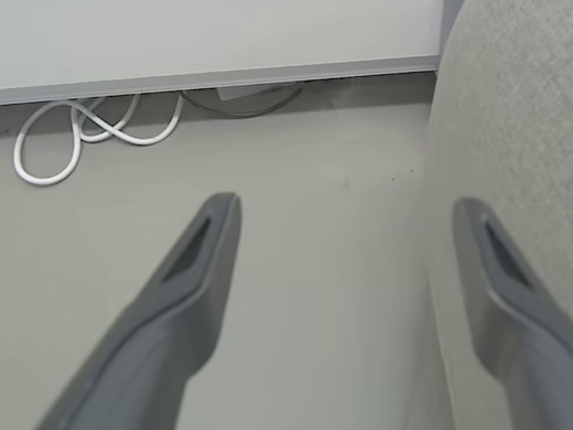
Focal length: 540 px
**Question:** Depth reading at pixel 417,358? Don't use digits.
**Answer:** Four hundred thirty-seven millimetres

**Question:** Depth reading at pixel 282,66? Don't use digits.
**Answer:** Six hundred nine millimetres

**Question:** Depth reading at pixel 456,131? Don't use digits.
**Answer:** Two hundred fifty-two millimetres

